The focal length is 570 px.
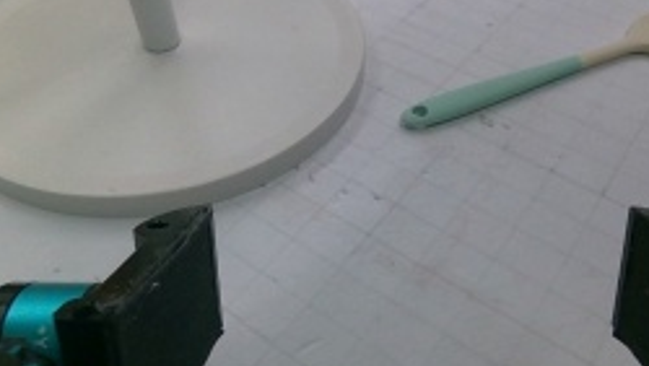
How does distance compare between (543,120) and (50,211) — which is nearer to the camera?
(50,211)

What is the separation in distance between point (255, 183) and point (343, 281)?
0.199 feet

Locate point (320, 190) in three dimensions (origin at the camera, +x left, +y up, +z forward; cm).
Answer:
(0.1, -0.4, 24.4)

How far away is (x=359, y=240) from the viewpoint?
0.741 feet

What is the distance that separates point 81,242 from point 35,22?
0.488ft

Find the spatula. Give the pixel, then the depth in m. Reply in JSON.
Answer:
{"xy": [562, 66], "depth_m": 0.290}

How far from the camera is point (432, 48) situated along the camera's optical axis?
312 millimetres

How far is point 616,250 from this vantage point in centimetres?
21.9

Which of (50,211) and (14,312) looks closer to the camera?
(14,312)

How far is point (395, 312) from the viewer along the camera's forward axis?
20.4 centimetres

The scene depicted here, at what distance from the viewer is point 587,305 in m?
0.203

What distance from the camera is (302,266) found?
0.219 metres

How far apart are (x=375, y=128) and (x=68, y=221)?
13.9 centimetres

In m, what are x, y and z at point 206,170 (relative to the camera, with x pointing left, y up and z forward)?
(0.049, 0.005, 0.239)

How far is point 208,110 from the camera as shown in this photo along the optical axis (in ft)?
0.869

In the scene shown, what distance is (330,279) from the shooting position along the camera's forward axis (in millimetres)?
215

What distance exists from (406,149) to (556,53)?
0.384 ft

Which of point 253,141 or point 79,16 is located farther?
point 79,16
